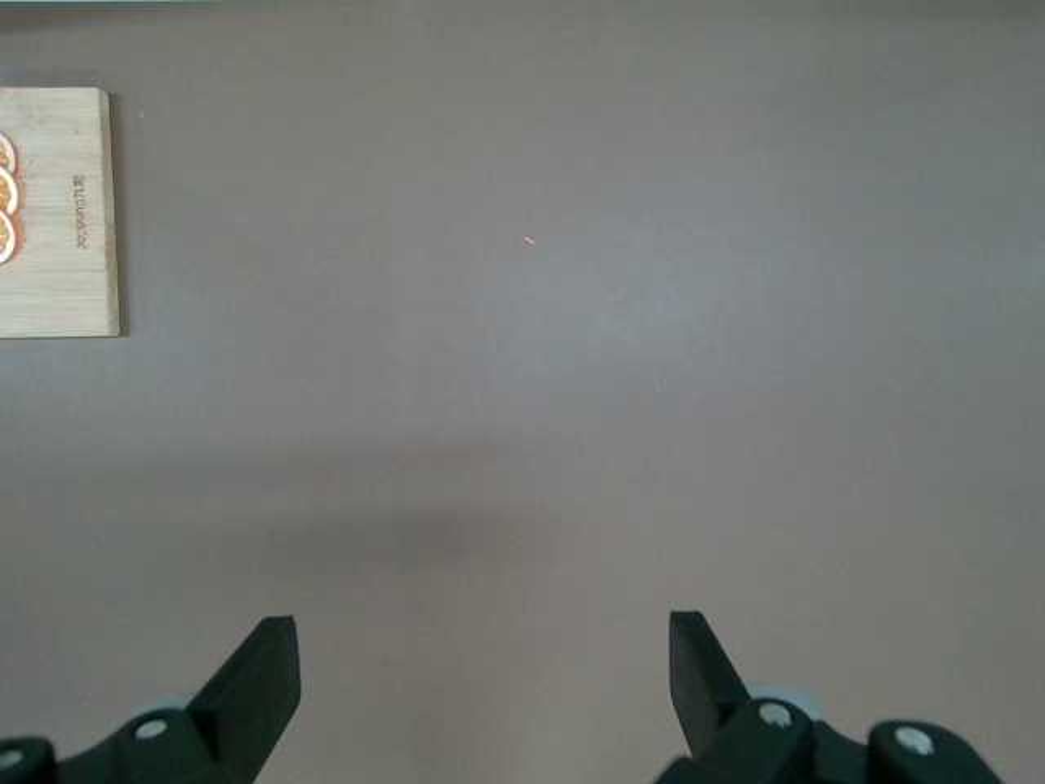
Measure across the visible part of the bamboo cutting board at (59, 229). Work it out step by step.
True size ≈ 23.5 cm
Opposite edges: (59, 89), (59, 335)
Size in the image = 335 − 89 = 246 px
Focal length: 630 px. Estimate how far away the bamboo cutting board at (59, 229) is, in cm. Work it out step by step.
Depth = focal length × true size / size in the image = 630 × 23.5 / 246 = 60.2 cm
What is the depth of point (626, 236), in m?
0.625
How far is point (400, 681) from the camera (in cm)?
65.1
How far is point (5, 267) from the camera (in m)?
0.607
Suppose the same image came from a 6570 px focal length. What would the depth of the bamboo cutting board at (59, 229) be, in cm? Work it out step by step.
Depth = focal length × true size / size in the image = 6570 × 23.5 / 246 = 627.6 cm
